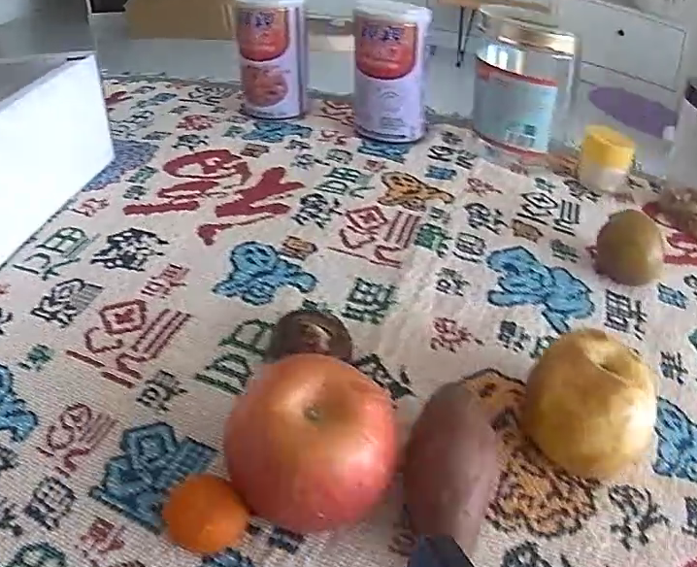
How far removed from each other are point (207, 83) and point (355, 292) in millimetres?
405

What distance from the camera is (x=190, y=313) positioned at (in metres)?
0.32

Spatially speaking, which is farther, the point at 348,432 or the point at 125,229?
the point at 125,229

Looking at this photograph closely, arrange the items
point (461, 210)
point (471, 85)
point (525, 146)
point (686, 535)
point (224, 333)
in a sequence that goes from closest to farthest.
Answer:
point (686, 535) → point (224, 333) → point (461, 210) → point (525, 146) → point (471, 85)

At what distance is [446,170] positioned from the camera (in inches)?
18.75

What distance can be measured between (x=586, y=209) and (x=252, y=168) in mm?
266

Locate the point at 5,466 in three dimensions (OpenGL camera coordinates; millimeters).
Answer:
(-153, -81, -228)

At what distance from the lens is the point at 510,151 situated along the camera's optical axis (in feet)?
1.58

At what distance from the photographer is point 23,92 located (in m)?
0.35

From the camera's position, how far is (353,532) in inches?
8.75

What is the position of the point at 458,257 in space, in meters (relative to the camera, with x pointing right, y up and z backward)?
(0.071, 0.017, -0.379)

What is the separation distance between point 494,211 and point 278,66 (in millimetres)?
230

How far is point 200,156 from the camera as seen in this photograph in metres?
0.48

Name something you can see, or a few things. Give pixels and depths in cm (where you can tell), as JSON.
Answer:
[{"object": "bench", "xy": [469, 0]}, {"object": "apple", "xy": [310, 443], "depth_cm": 19.6}]

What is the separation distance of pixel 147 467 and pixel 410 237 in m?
0.23

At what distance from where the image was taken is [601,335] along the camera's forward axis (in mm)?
254

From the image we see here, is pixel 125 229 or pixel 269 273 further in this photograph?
pixel 125 229

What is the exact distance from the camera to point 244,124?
20.84 inches
